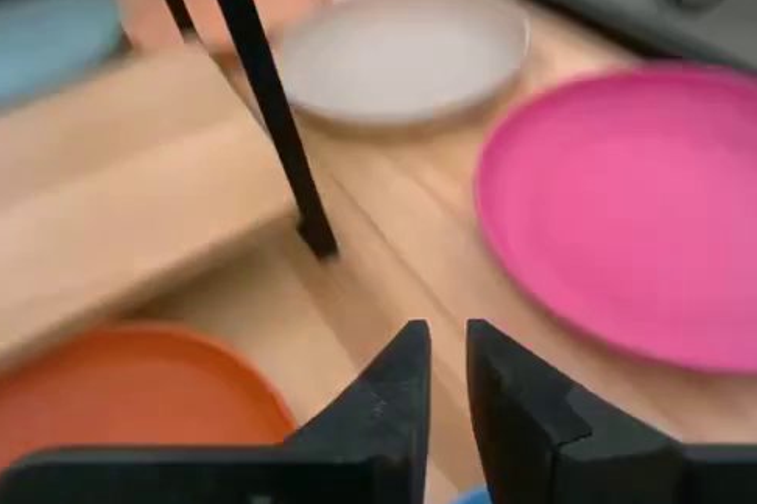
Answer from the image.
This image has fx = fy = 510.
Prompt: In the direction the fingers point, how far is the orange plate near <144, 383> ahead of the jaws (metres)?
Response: 0.097

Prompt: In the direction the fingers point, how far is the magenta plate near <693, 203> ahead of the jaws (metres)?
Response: 0.164

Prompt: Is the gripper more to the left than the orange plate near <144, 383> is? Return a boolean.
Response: false

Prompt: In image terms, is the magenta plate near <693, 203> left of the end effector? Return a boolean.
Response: false

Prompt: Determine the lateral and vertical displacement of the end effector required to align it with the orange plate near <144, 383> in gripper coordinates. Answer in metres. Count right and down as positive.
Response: (-0.130, 0.082)

